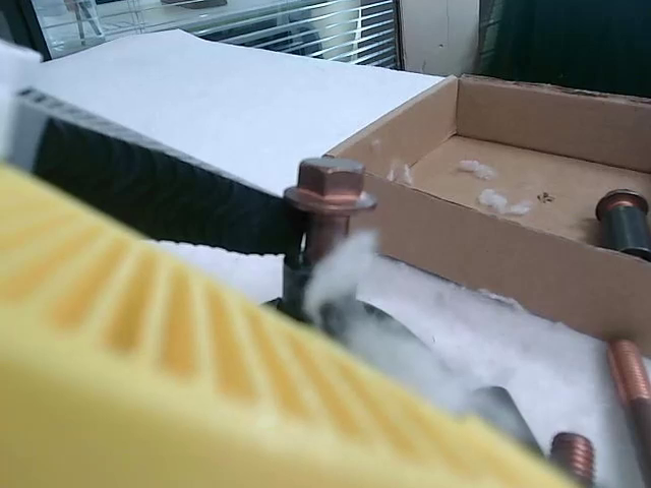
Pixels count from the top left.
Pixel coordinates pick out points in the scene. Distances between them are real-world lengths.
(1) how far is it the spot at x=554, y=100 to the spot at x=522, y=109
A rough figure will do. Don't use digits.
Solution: two centimetres
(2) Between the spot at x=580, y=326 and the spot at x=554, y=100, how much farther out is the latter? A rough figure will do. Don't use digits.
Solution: eleven centimetres
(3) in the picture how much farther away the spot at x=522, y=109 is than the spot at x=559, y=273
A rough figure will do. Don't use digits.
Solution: thirteen centimetres
